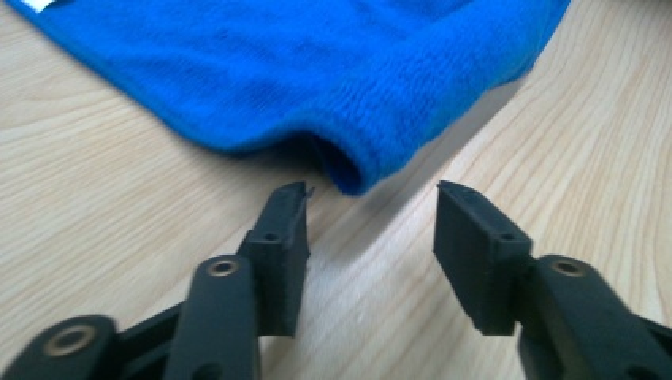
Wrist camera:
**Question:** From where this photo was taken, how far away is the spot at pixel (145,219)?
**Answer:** Along the camera's viewing axis, the spot at pixel (145,219) is 4.6 in out.

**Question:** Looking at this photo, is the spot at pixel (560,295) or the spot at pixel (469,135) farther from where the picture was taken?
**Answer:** Checking the spot at pixel (560,295) against the spot at pixel (469,135), the farther from the camera turns out to be the spot at pixel (469,135).

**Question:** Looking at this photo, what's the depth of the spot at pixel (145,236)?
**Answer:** The range from the camera to the spot at pixel (145,236) is 4.4 in.

